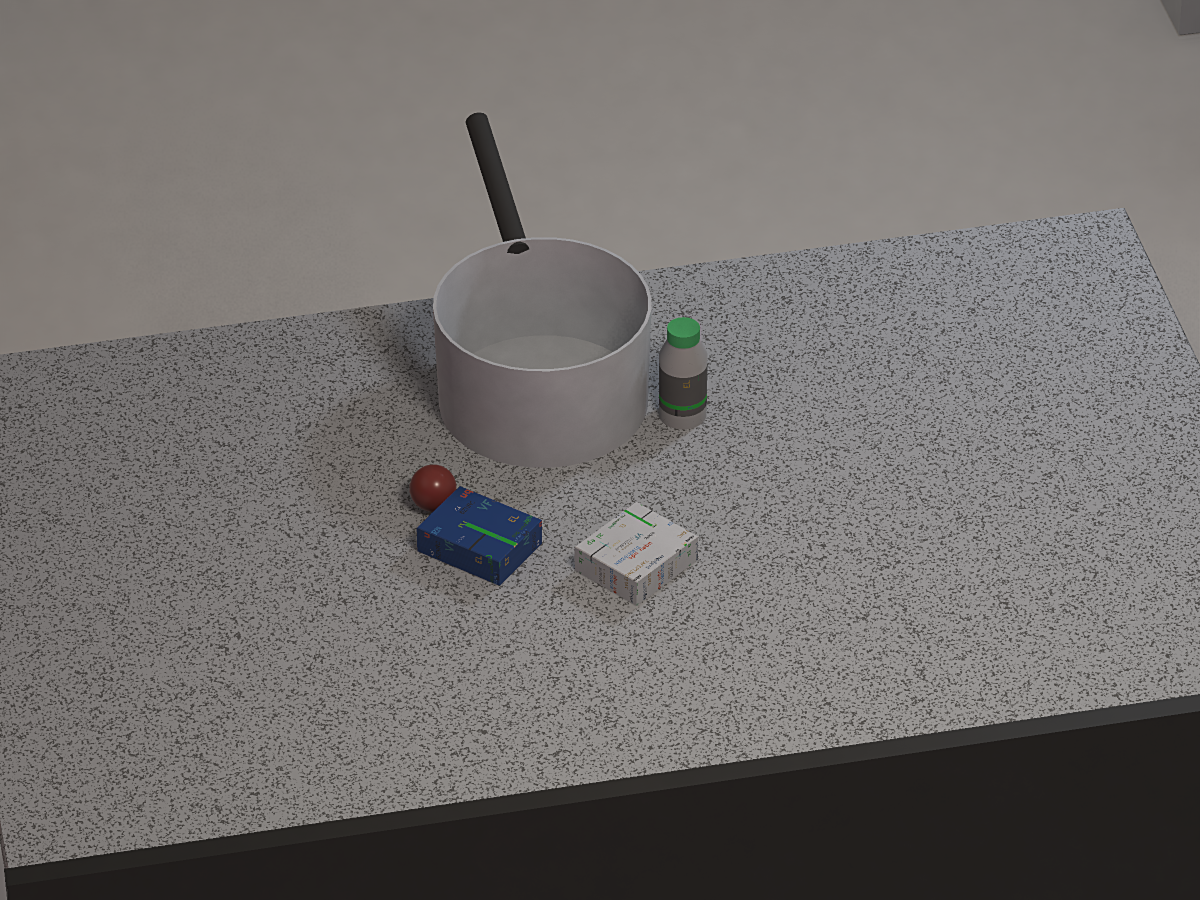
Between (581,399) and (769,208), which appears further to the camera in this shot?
(769,208)

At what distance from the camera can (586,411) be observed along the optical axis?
474.9cm

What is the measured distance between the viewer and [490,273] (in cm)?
486.6

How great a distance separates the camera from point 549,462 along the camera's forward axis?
4.78 meters

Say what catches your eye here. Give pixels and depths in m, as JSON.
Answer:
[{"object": "box", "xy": [636, 553], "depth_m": 4.645}, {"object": "bottle", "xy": [683, 376], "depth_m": 4.785}]

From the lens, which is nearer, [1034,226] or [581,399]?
[581,399]

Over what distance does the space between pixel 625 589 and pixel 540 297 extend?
0.39 meters

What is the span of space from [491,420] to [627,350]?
5.52 inches

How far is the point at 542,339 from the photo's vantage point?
4.92m

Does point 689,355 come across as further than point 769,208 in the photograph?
No

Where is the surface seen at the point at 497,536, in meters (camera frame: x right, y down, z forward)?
(-0.091, 0.077, 4.663)

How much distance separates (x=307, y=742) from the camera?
4498 mm

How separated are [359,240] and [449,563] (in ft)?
4.80

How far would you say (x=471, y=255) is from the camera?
4.84 m

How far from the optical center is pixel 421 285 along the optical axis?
19.765ft

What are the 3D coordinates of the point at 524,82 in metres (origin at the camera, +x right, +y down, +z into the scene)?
(-0.091, -0.444, 6.334)

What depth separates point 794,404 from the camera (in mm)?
4853

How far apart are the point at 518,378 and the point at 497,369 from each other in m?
0.02
